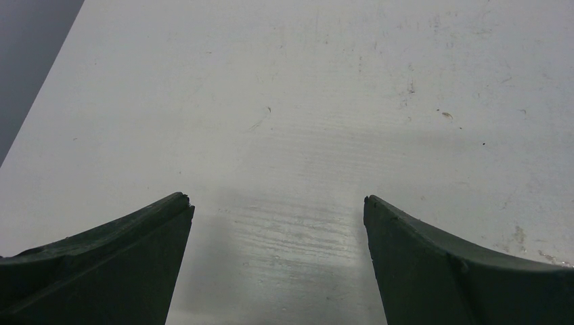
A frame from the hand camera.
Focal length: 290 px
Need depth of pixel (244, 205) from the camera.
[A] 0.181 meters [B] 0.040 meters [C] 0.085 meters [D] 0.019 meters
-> A
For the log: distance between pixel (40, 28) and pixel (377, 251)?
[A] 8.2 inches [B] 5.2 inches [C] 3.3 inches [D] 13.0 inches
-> D
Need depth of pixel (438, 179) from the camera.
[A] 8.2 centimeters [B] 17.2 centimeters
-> B
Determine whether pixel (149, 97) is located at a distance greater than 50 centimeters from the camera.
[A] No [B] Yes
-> A
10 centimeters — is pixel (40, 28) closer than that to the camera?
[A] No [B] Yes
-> A
